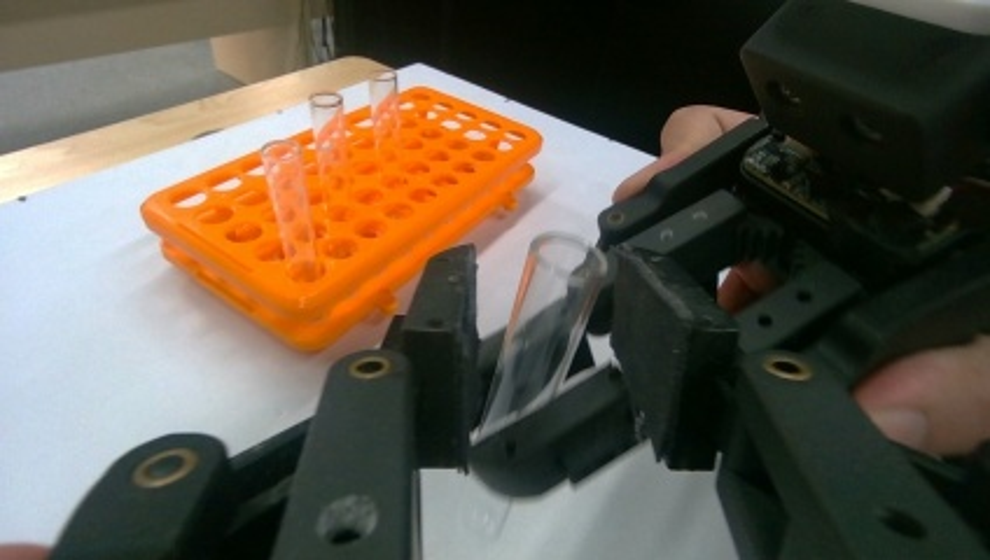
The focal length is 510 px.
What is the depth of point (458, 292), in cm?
8.7
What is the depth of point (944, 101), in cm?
8.0
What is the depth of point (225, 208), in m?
0.270
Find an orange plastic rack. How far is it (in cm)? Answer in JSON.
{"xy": [407, 199], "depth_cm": 29.7}
